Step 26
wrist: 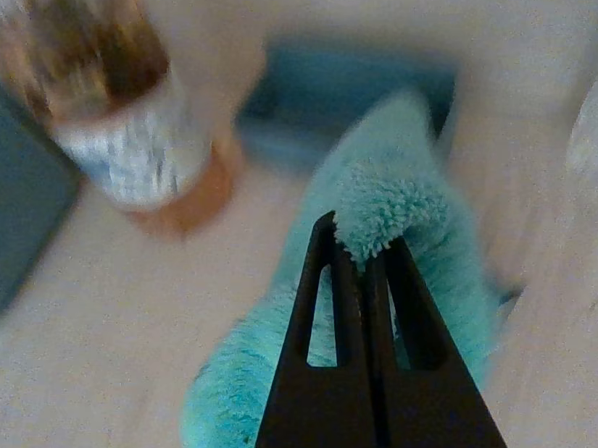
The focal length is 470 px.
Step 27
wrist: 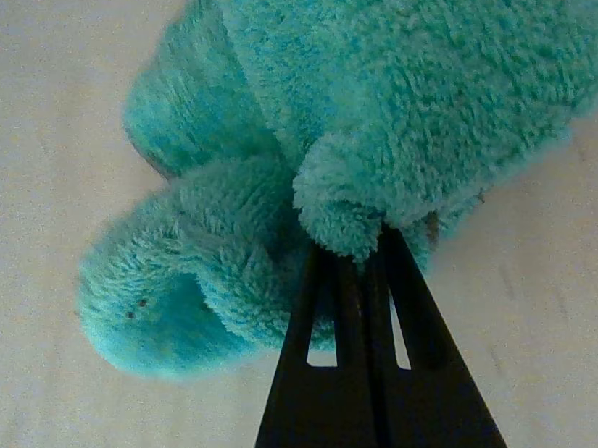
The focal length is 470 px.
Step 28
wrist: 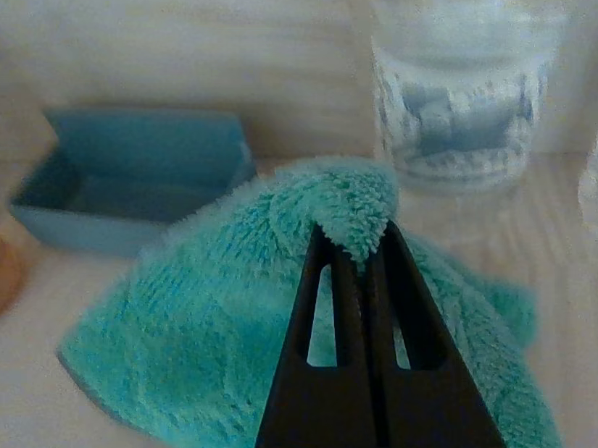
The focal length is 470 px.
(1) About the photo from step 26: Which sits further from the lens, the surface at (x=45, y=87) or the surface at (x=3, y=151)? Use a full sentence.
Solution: Seen from the camera, of the surface at (x=3, y=151) and the surface at (x=45, y=87) the further one is the surface at (x=3, y=151).
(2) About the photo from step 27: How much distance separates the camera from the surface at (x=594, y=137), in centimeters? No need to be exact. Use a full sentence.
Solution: The range from the camera to the surface at (x=594, y=137) is 13 cm.
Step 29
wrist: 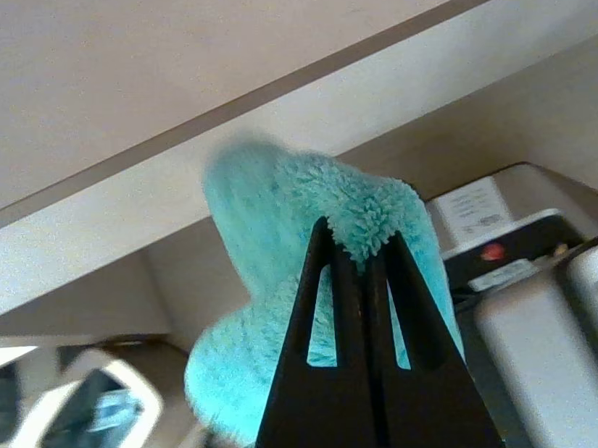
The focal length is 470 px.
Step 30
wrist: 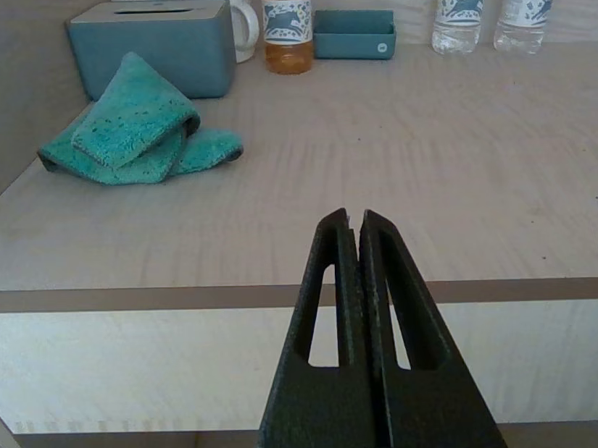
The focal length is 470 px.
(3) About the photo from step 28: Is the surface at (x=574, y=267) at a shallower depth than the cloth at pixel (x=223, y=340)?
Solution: no
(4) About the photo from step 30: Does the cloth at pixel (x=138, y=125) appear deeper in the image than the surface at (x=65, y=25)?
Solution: no
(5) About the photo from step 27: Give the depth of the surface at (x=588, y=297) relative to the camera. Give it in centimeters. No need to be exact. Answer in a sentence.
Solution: The distance from the camera to the surface at (x=588, y=297) comes out to 13 cm.
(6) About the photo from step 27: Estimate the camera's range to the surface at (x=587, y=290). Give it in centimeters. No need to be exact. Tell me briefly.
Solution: The depth of the surface at (x=587, y=290) is 13 cm.
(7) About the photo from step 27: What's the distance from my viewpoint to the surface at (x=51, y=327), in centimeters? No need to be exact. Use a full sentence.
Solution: The camera is separated from the surface at (x=51, y=327) by 15 cm.
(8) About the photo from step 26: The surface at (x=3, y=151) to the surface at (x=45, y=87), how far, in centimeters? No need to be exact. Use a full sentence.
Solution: Measured point to point, the surface at (x=3, y=151) and the surface at (x=45, y=87) are 9 cm apart.
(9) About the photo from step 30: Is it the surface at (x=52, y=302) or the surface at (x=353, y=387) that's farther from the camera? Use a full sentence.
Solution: Checking the surface at (x=52, y=302) against the surface at (x=353, y=387), the farther from the camera turns out to be the surface at (x=52, y=302).
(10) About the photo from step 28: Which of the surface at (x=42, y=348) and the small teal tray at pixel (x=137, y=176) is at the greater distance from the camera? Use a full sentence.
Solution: Depth comparison of the surface at (x=42, y=348) and the small teal tray at pixel (x=137, y=176): the farther is the small teal tray at pixel (x=137, y=176).
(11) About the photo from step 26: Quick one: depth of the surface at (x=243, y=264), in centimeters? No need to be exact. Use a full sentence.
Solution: The surface at (x=243, y=264) has a depth from the camera of 25 cm.
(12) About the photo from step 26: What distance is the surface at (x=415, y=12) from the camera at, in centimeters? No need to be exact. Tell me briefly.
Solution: The surface at (x=415, y=12) sits 23 cm from the camera.
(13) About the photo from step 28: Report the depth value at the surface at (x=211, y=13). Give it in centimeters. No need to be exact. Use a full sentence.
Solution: The camera sees the surface at (x=211, y=13) at a depth of 20 cm.
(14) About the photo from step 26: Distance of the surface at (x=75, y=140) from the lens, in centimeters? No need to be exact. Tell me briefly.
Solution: The scene depth at the surface at (x=75, y=140) is 20 cm.
